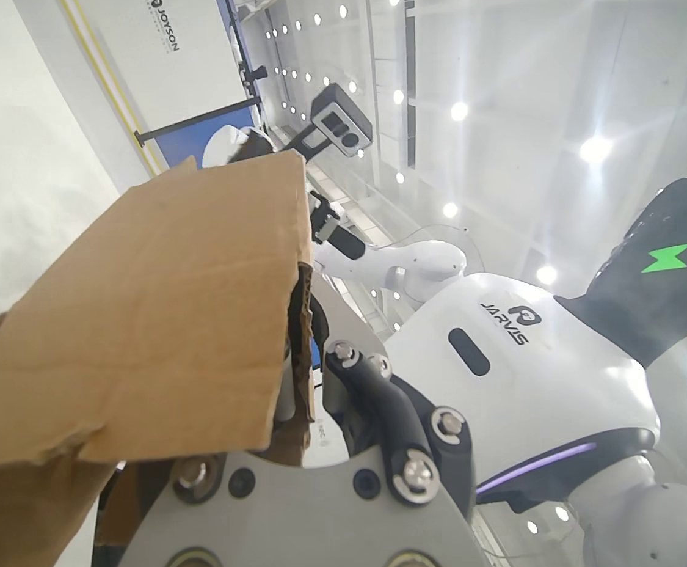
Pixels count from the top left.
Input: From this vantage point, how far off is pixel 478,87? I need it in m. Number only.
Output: 4.23
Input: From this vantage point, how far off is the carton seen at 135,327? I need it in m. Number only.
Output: 0.06
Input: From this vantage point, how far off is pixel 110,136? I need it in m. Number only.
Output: 2.07
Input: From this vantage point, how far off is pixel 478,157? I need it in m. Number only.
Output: 4.73
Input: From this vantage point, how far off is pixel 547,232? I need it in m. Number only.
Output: 4.30
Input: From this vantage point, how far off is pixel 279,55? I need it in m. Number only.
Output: 6.41
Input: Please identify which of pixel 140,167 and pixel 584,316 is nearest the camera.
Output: pixel 584,316
